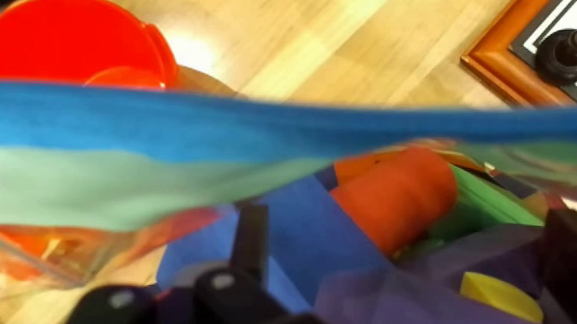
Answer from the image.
[request] What's the range from the camera to the spot at (164, 63)?
1: 0.195 metres
2: 0.314 metres
[reply] 2
[request] Less than 0.5 metres from the camera: is that where the spot at (199, 253) is?
1: No
2: Yes
[reply] 2
[request] Let me know the depth of the spot at (204, 29).
1: 0.394 metres
2: 1.032 metres
3: 0.638 metres
4: 1.669 metres
[reply] 1
